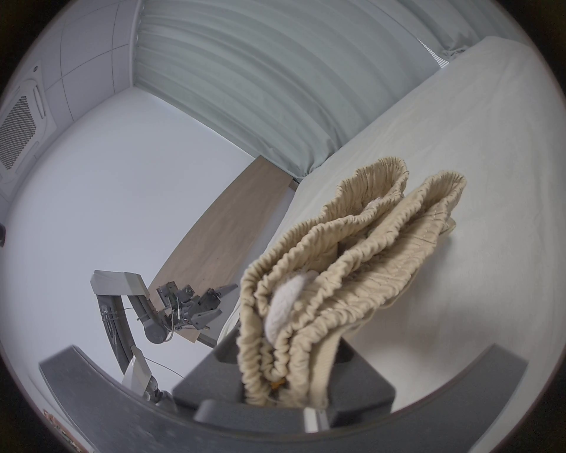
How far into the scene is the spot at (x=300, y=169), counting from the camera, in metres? 1.335 meters
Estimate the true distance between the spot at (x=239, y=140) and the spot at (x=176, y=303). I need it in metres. 1.391 meters
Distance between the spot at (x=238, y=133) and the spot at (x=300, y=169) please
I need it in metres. 0.653 meters
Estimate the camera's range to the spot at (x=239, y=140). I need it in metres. 1.277 meters
